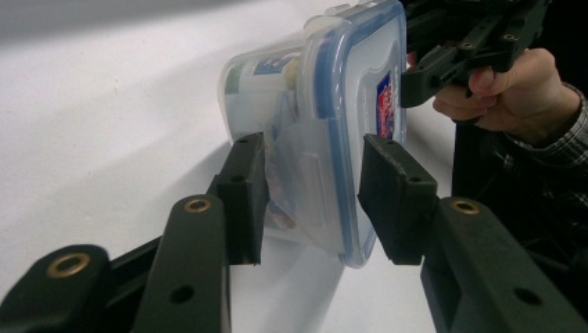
[INFO] the spot at pixel (89, 70) rearward offset from the spot at pixel (477, 237): 7.1 cm
[INFO] the spot at pixel (304, 147) rearward offset from the spot at pixel (194, 311): 5.8 cm
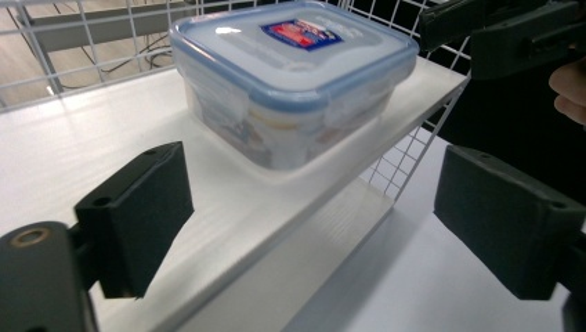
[INFO] the spot at pixel (437, 292) rearward offset from the spot at pixel (536, 210): 27.0 cm
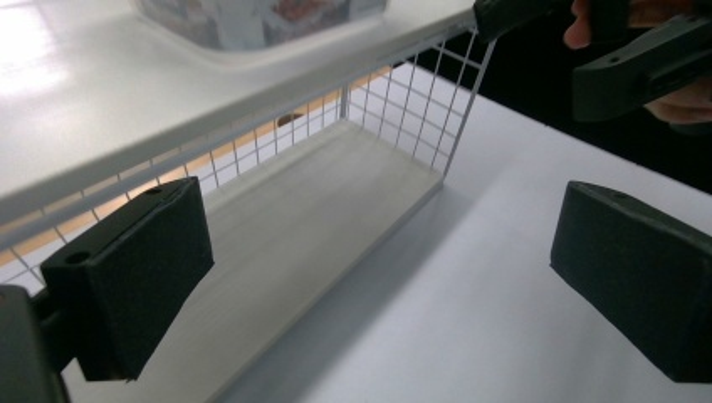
[INFO] the spot at pixel (259, 229) rearward offset from the spot at pixel (5, 121): 22.1 cm
